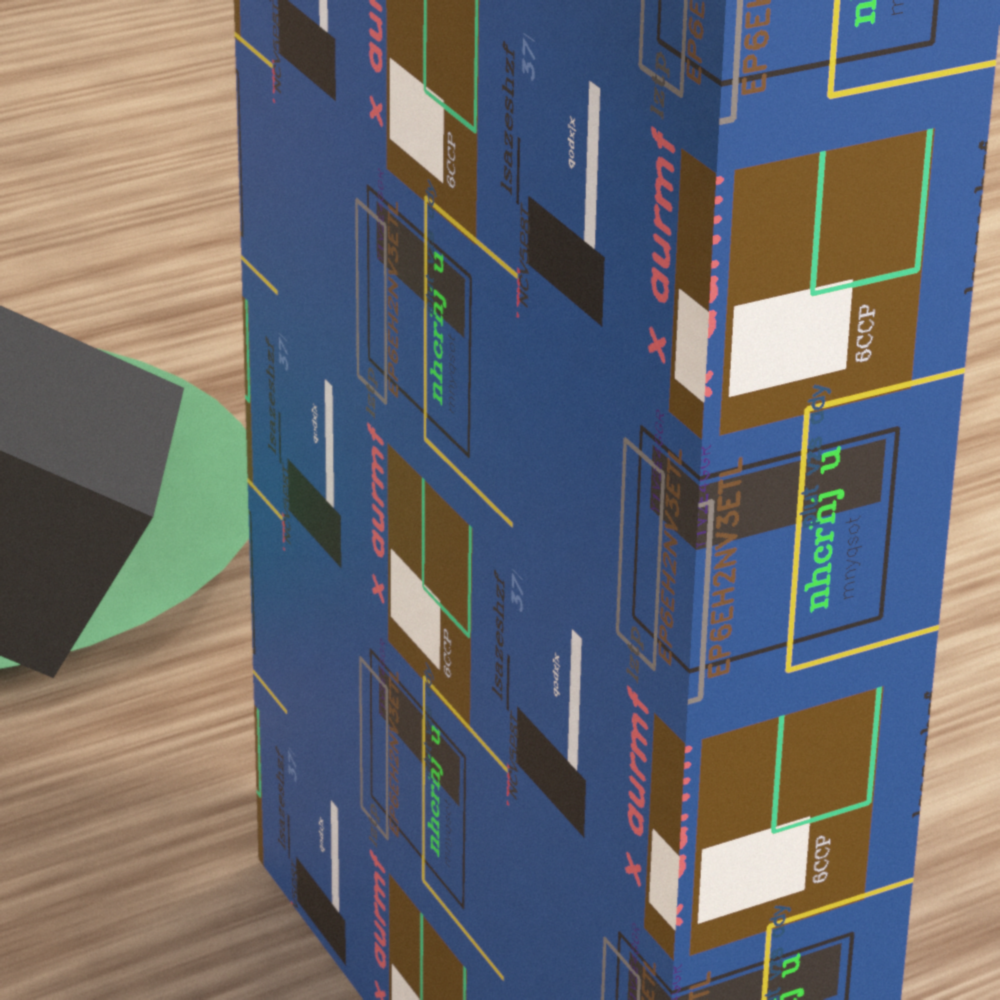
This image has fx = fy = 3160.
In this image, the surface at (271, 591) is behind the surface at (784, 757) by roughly 16 cm.
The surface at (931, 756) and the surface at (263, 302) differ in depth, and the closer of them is the surface at (263, 302).
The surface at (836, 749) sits 57 cm from the camera.
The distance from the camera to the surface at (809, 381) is 53 cm.
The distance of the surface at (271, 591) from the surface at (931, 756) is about 20 cm.
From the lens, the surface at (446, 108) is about 58 cm away.
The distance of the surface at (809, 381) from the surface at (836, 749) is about 8 cm.
